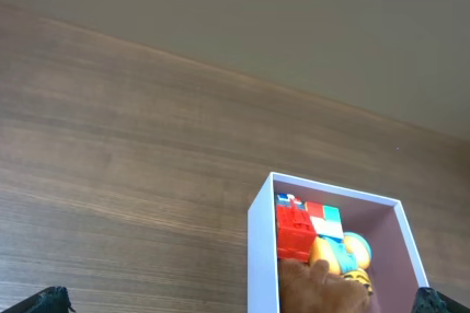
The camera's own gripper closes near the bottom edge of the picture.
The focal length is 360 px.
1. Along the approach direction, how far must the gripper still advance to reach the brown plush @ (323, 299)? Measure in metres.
0.204 metres
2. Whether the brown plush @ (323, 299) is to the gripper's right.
yep
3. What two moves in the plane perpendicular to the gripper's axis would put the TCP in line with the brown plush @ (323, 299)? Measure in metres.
right 0.083 metres, down 0.200 metres
